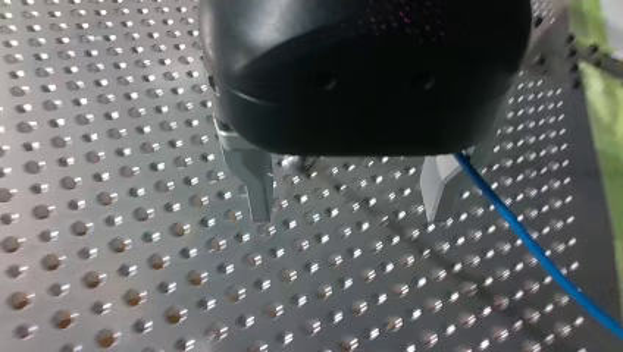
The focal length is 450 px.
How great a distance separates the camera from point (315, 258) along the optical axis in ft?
0.788

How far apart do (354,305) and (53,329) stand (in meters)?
0.136

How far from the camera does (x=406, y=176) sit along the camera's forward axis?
296mm

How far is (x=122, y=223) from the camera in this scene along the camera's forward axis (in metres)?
0.222

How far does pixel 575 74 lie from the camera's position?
0.447 meters

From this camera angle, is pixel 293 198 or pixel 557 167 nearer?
pixel 293 198

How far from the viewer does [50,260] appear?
20.2cm

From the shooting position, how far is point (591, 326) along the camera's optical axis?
0.265 meters

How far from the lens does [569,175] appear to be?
0.347 metres

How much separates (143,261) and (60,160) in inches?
2.90

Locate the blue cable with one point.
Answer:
(537,254)

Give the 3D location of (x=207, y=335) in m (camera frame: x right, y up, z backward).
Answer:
(-0.049, -0.065, -0.201)

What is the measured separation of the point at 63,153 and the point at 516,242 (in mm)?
273

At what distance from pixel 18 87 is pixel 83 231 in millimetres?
105

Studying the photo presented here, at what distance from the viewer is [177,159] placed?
10.04 inches

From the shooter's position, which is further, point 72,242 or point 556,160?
point 556,160

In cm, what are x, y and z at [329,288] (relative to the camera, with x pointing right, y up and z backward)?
(0.7, -5.1, -23.2)
